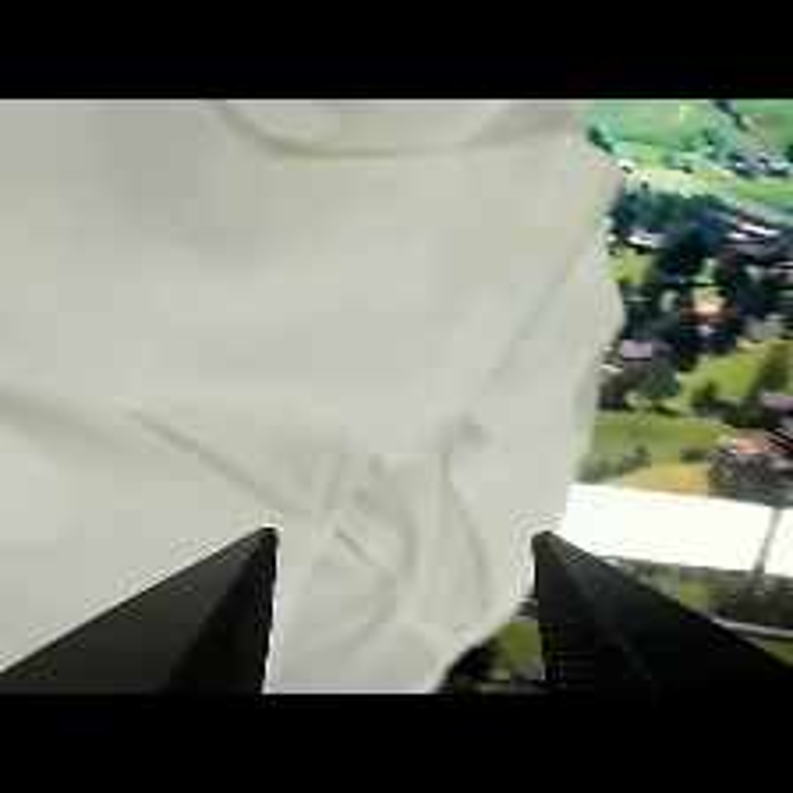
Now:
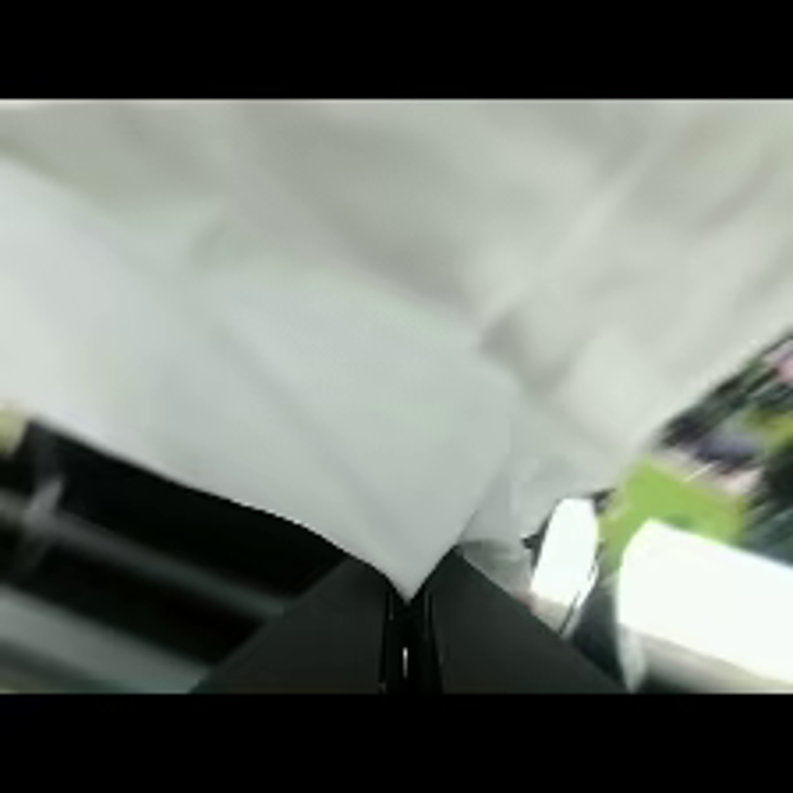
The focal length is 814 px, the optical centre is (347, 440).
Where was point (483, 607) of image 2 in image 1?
on the gripper
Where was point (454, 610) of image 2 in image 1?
on the gripper
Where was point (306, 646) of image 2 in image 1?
on the gripper
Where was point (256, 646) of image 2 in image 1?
on the gripper
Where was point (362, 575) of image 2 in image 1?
on the gripper
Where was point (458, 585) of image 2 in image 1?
on the gripper
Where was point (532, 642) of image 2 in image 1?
on the gripper
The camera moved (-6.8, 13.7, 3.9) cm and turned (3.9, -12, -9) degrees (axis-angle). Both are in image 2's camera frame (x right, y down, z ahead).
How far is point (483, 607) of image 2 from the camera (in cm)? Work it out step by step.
Match in image 1: it moves with the camera, so can't triangulate
Depth ≈ 13.1 cm
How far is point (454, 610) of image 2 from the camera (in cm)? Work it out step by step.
Match in image 1: it moves with the camera, so can't triangulate
Depth ≈ 13.1 cm
